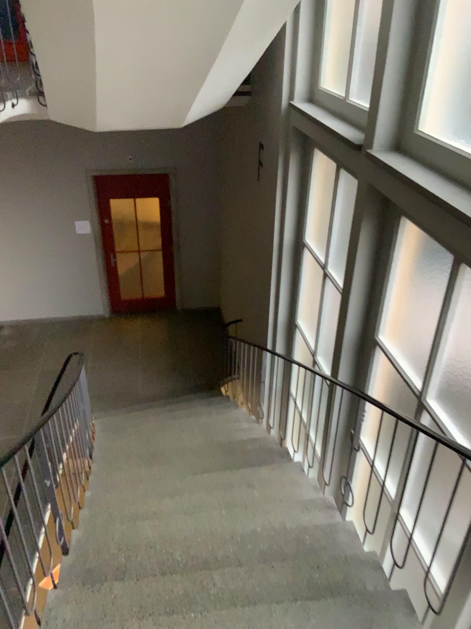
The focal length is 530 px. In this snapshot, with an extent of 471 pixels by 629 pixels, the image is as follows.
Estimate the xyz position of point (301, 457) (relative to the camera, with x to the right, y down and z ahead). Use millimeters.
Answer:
(531, 1178, 4168)

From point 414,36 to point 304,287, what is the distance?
2356 millimetres

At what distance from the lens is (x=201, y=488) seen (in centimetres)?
376

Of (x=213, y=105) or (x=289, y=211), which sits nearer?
(x=213, y=105)

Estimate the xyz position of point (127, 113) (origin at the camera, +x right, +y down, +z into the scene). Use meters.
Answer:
(-0.86, -1.56, 4.25)

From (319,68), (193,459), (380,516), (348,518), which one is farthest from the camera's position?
(193,459)

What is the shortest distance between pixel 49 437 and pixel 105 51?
2265 mm

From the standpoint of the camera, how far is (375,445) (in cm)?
317

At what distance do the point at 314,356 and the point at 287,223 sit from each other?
1.22 m

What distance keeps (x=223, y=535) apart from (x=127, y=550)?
532mm

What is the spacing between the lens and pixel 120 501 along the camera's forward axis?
3549 millimetres

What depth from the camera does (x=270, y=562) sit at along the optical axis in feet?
8.82

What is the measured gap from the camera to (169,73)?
351 centimetres

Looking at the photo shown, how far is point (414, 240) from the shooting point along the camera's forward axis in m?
2.99

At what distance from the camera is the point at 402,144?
9.41 feet

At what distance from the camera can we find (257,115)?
487 centimetres

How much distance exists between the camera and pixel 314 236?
4961 millimetres

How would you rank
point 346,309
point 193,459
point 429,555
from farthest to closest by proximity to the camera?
1. point 193,459
2. point 346,309
3. point 429,555

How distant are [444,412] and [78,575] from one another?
6.58 feet

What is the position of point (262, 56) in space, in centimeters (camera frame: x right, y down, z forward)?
(23, -204, 429)

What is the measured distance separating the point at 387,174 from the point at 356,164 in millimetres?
442

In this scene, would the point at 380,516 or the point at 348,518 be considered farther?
the point at 348,518
